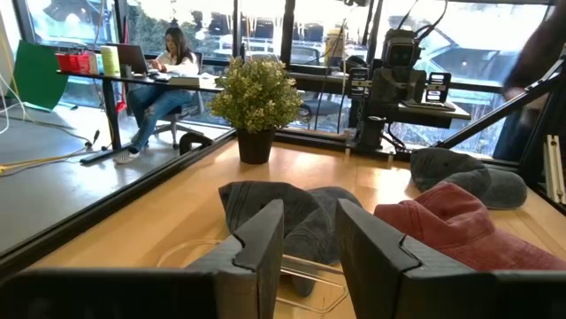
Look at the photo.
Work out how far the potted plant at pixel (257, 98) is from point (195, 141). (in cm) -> 22.4 cm
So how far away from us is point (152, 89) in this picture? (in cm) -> 301.3 cm
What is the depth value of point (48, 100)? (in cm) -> 330.6 cm
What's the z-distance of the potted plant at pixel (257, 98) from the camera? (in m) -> 0.535 m
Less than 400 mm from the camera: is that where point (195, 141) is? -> no
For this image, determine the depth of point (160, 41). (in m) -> 3.716 m
